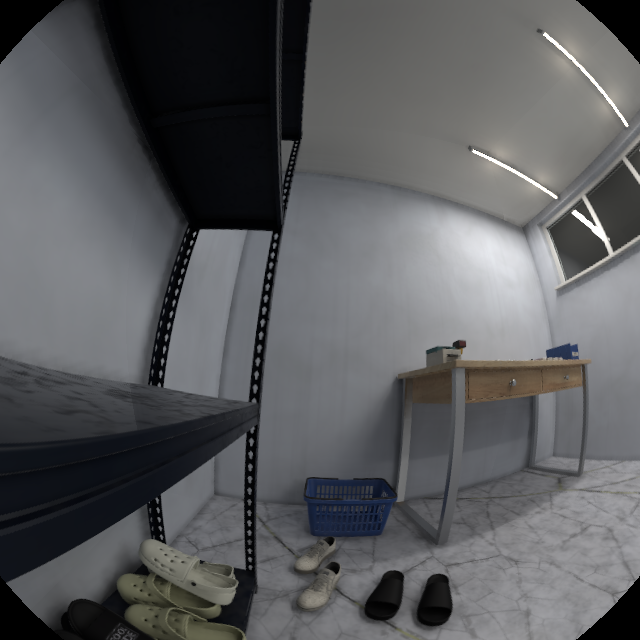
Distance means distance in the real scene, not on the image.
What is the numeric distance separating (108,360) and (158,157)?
53.1 cm

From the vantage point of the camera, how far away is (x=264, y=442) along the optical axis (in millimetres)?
1278

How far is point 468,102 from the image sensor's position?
3.294 ft

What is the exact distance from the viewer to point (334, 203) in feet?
5.948

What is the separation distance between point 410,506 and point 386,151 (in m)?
2.520

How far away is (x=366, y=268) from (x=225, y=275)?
3.047 feet

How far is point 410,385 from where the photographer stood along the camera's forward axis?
138.4 cm

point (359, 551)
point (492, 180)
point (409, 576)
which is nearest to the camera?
point (409, 576)

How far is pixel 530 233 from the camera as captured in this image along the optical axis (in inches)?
76.71

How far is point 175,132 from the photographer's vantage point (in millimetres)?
423

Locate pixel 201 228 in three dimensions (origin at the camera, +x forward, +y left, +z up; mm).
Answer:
(771, 423, 326)

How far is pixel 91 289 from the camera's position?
0.368 m

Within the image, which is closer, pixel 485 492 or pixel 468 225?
pixel 485 492

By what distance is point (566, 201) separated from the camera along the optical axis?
137.2cm

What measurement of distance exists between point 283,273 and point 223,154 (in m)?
1.081

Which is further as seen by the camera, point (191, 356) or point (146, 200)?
point (191, 356)

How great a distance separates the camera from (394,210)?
185.7 cm

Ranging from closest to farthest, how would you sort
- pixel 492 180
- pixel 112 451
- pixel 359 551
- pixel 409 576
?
pixel 112 451 → pixel 409 576 → pixel 359 551 → pixel 492 180

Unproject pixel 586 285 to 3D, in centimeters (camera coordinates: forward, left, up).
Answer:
(125.0, -236.3, 30.6)

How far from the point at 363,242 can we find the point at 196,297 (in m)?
1.228

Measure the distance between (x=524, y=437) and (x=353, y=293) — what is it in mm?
1886

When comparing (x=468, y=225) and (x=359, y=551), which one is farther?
(x=468, y=225)

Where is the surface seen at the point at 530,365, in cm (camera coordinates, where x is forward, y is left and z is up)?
(90.0, -104.7, -22.6)
